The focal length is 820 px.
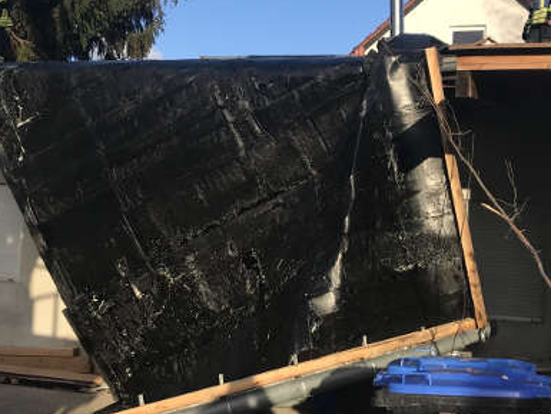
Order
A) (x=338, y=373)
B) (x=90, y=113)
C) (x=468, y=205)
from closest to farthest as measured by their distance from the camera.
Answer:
(x=338, y=373)
(x=90, y=113)
(x=468, y=205)

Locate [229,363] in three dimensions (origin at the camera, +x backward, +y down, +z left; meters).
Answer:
(-6.65, 1.25, 0.37)

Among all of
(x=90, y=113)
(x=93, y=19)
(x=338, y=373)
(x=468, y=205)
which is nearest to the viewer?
(x=338, y=373)

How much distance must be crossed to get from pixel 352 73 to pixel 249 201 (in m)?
1.31

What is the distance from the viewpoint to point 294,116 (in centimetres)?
660

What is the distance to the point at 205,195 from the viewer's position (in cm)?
683

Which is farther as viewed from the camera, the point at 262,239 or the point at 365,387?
the point at 365,387

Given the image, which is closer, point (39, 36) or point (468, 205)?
point (468, 205)

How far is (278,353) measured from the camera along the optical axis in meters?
6.37

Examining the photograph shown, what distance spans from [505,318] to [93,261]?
4522 millimetres

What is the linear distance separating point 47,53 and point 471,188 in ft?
42.5

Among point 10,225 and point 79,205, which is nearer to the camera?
point 79,205

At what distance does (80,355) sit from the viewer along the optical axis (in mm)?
9522

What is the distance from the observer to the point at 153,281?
23.0 ft

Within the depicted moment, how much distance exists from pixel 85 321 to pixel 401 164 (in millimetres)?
3115

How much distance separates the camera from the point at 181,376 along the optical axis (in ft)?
22.7

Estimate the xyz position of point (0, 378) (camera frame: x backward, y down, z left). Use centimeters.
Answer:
(-951, 195, 312)

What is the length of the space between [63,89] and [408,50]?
3136 millimetres

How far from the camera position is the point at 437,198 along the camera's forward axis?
6.33m

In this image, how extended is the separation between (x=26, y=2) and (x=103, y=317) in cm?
1361

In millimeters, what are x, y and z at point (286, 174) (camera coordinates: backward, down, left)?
(-6576, -263, -93)

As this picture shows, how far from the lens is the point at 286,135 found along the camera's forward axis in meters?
6.60

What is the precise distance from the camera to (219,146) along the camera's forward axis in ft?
22.3
